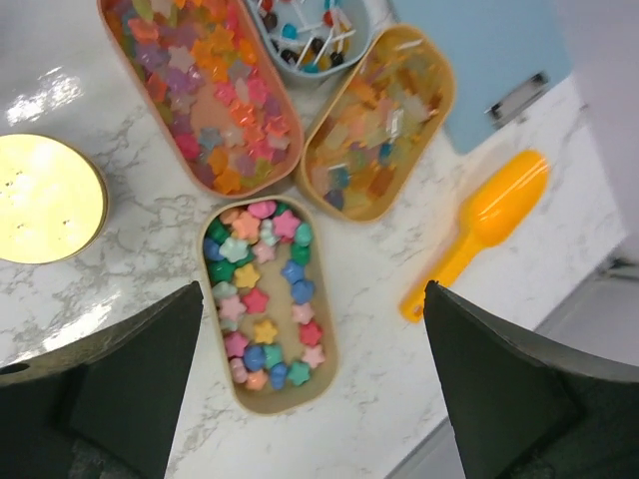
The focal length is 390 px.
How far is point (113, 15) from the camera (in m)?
0.28
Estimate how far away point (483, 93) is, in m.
0.45
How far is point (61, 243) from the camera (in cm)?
25.0
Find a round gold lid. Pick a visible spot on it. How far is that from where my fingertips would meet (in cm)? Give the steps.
Where the fingertips would meet: pixel (312, 295), depth ≈ 14.9 cm
Round gold lid: pixel (52, 190), depth ≈ 24.7 cm
Ahead = object depth - fingertip depth = 24.7 - 14.9 = 9.8 cm
Right of the fingertips ≈ -16.8 cm
Down from the fingertips ≈ -5.3 cm
Total distance = √(ahead² + right² + down²) = √(9.8² + (-16.8)² + (-5.3)²) = 20.2 cm
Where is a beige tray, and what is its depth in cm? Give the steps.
Location: (400, 34)
Edge pixels: (324, 210), (429, 40)
Apparent size = √((429 - 324)² + (210 - 40)²) = 200 px
Physical size ≈ 19.1 cm
Depth = focal length · physical size / apparent size = 390 · 19.1 / 200 = 37.2 cm
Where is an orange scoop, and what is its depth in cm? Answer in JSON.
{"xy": [491, 214], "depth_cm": 41.2}
